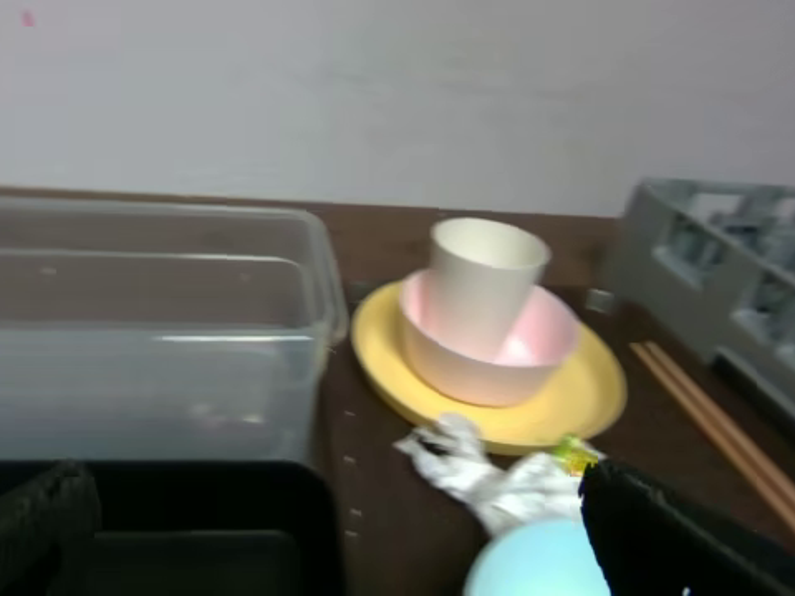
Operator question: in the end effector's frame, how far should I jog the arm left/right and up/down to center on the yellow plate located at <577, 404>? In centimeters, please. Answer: You'd move 15.8 cm to the right and 14.4 cm down.
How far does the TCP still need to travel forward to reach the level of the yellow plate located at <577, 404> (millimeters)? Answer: 214 mm or so.
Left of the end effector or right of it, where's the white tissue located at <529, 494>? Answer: Easy: right.
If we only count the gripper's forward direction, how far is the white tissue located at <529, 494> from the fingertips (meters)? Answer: About 0.120 m, forward only.
